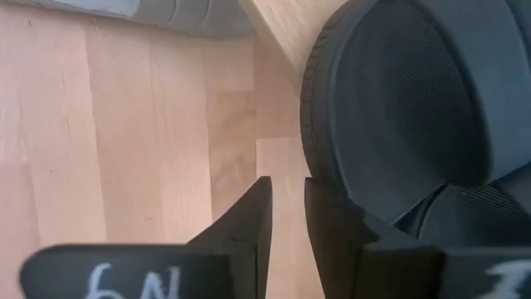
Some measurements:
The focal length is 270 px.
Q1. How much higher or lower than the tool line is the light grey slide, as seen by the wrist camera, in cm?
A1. In the end effector frame, the vertical misalignment between the approach axis and the light grey slide is 7.7 centimetres up.

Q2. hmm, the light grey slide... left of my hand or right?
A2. To center on the light grey slide, the arm must translate left.

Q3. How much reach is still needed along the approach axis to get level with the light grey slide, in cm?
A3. Counting only the direction the gripper points, the light grey slide is ahead of the jaw tips by 13.4 centimetres.

